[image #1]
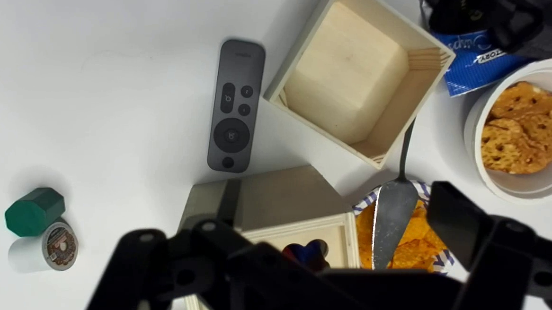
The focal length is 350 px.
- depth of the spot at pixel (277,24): 36.1 centimetres
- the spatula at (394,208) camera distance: 38.6 centimetres
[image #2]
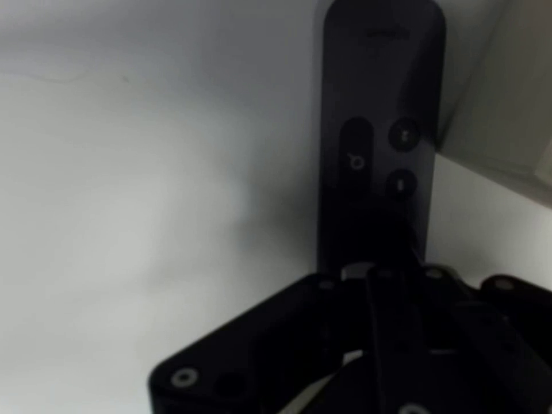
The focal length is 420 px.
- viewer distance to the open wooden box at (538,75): 12.4 centimetres
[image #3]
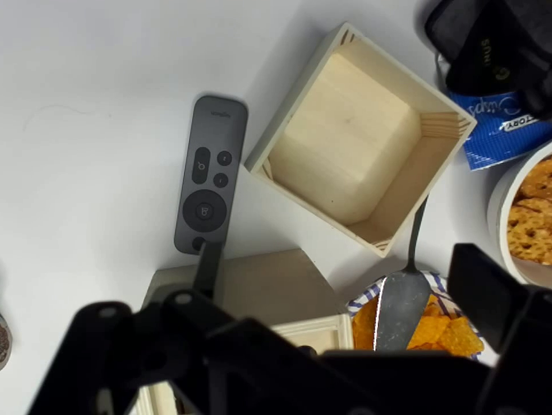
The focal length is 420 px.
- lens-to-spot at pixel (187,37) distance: 34.8 centimetres
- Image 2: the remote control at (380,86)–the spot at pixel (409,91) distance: 1.1 centimetres
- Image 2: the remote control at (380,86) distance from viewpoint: 15.4 centimetres
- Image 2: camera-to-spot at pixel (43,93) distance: 15.2 centimetres
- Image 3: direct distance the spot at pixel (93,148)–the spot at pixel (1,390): 24.5 centimetres
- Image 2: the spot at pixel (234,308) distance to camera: 17.9 centimetres
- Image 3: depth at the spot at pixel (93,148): 35.3 centimetres
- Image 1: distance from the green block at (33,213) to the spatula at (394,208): 36.9 centimetres
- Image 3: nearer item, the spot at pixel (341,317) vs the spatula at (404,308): The spot at pixel (341,317)
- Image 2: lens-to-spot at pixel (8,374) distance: 17.7 centimetres
